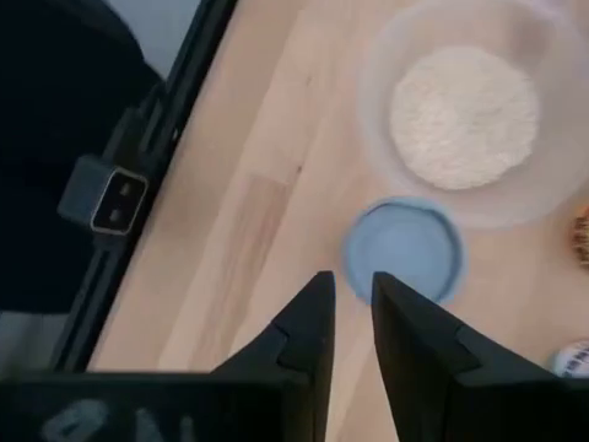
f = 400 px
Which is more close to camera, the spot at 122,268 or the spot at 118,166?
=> the spot at 118,166
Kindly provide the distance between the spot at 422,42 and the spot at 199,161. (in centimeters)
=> approximately 18.3 centimetres
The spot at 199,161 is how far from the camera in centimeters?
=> approximately 30.3 centimetres
